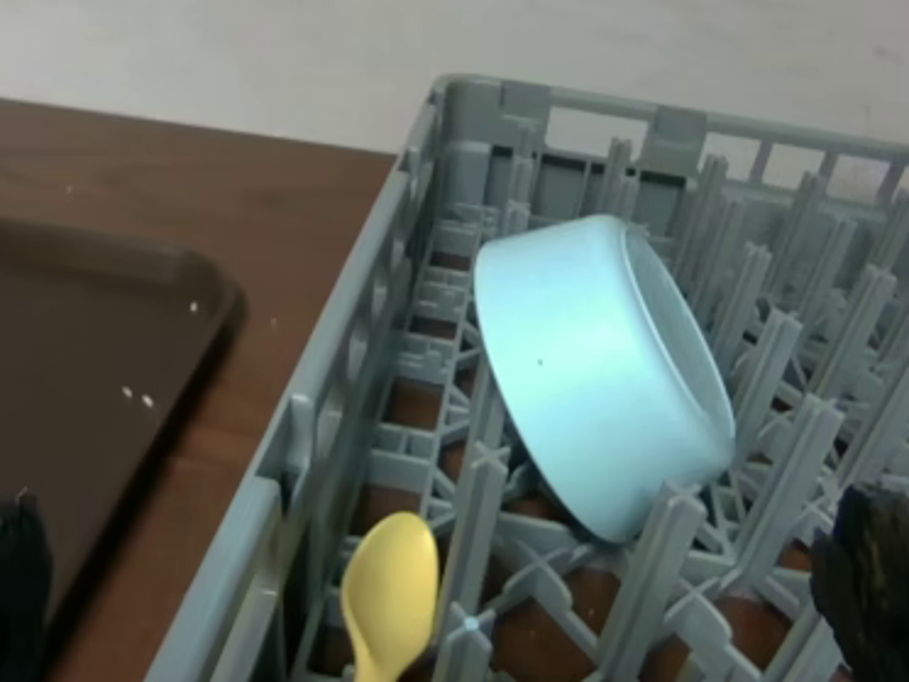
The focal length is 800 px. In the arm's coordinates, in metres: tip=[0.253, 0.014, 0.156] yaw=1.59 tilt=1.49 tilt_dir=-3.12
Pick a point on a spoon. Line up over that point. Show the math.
Spoon: pixel (389, 602)
Where the gripper would land: below the picture
Offset right in the picture ≈ 0.000 m
Offset up in the picture ≈ 0.098 m
Picture right, in the arm's axes = (cos(yaw), sin(yaw)) = (cos(1.59), sin(1.59)) = (-0.019, 1.000)
Picture up, in the arm's axes = (-sin(yaw), cos(yaw)) = (-1.000, -0.019)
Move = offset right · picture right + offset up · picture up = 0.000 · (-0.019, 1.000) + 0.098 · (-1.000, -0.019) = (-0.098, -0.002) m
Target = tip + move = (0.253, 0.014) + (-0.098, -0.002) = (0.155, 0.012) m
Length of the move = √((-0.098)² + (-0.002)²) = 0.098 m
Lined up before the move (within 0.02 m)? 0.098 ≥ 0.02, so no
